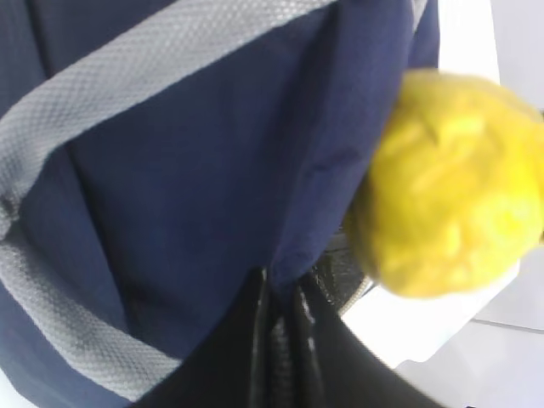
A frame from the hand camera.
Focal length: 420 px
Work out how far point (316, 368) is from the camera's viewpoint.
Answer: Looks like 7.2 centimeters.
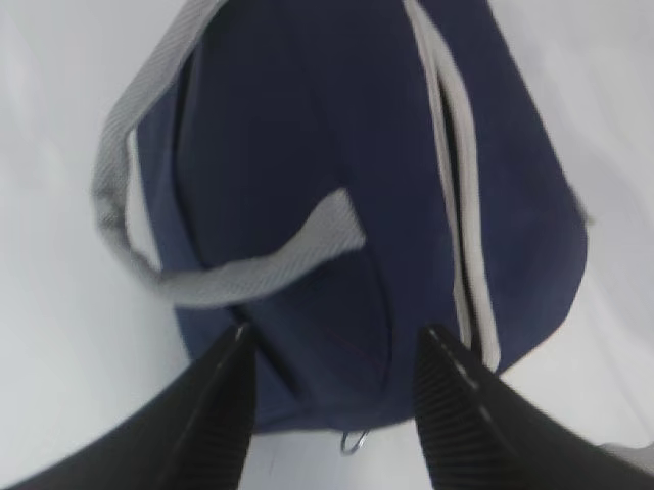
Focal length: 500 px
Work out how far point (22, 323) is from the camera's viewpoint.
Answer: Looks like 30.8 centimeters.
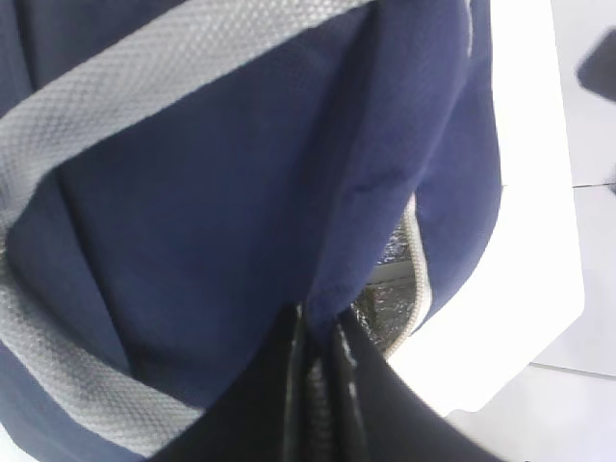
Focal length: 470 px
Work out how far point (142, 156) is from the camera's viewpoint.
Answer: Looks like 13.2 centimeters.
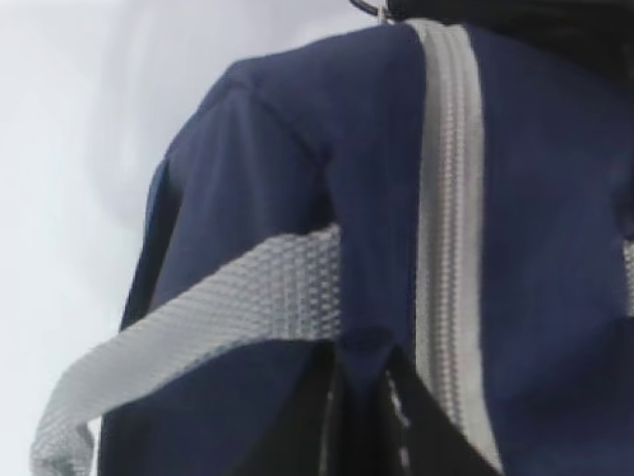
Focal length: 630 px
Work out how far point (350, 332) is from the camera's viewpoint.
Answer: Looks like 10.9 centimeters.
